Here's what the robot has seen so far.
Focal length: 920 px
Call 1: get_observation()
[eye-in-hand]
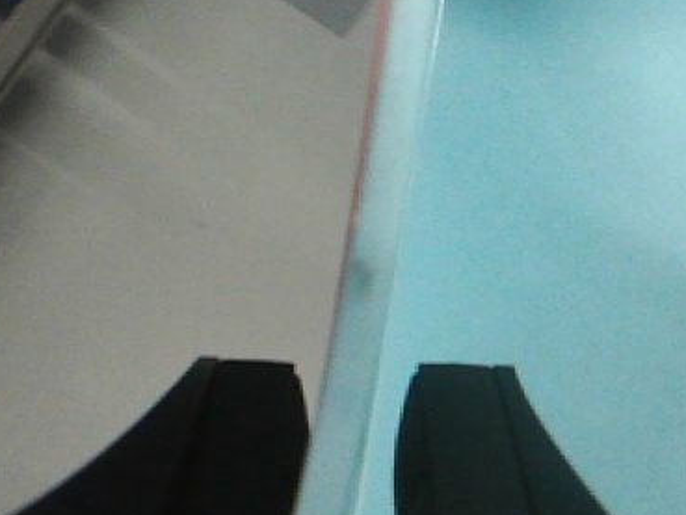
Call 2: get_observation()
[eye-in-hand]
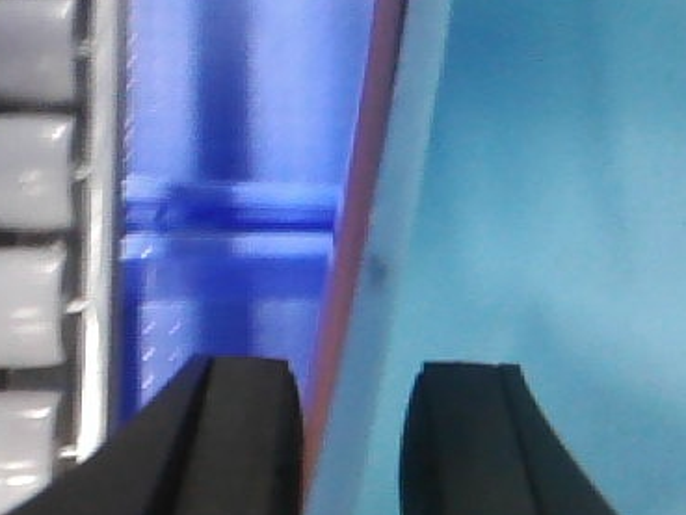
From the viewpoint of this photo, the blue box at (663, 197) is 20.6 centimetres away.
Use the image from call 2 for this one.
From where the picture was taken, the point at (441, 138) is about 24.0 centimetres away.
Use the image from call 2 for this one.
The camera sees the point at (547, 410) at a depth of 22.4 centimetres.
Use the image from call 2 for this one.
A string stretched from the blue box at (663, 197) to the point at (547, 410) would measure 5.8 centimetres.
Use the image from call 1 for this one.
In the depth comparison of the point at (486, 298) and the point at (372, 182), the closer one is the point at (372, 182).
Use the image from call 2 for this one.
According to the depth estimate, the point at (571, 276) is 20.1 centimetres from the camera.
